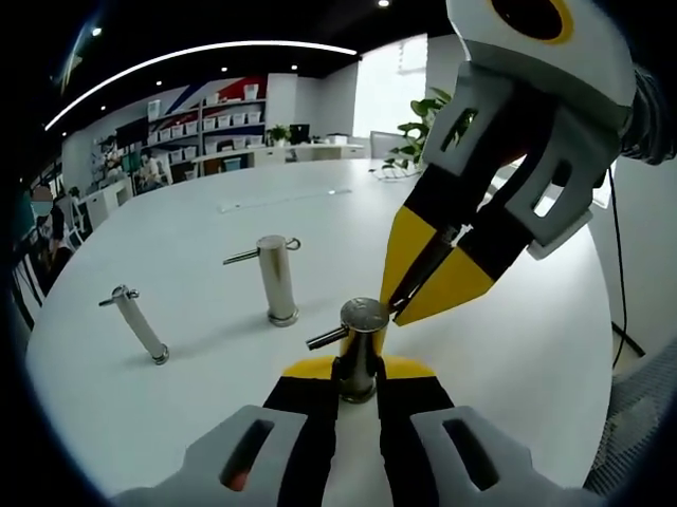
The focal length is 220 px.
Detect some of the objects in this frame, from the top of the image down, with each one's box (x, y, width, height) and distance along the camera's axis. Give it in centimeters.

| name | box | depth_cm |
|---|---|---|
| white storage bin | [244, 83, 15, 17] | 361.0 |
| green potted plant | [383, 88, 90, 81] | 63.4 |
| white storage bin | [218, 114, 14, 15] | 359.8 |
| white storage bin | [185, 120, 13, 15] | 328.9 |
| black computer monitor | [290, 124, 20, 21] | 322.7 |
| green potted plant | [268, 125, 23, 22] | 277.8 |
| white storage bin | [233, 136, 13, 14] | 404.4 |
| white storage bin | [169, 149, 14, 16] | 339.8 |

